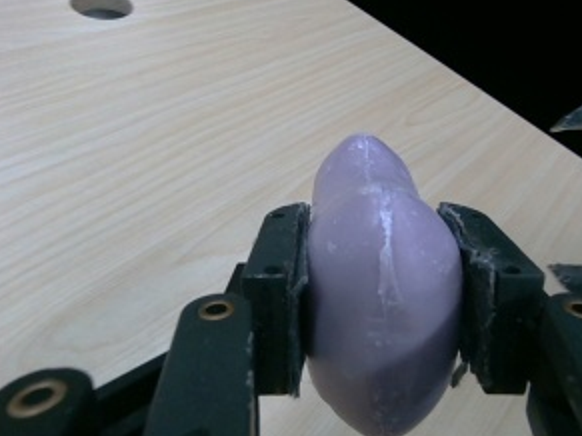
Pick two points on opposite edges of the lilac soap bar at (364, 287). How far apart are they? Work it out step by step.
True span ≈ 2.7 cm
Endpoints: (311, 286), (459, 290)
Apparent span = √((459 - 311)² + (290 - 286)²) = 148 px
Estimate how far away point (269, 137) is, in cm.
33.9
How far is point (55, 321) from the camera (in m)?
0.21
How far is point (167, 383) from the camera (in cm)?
5.4
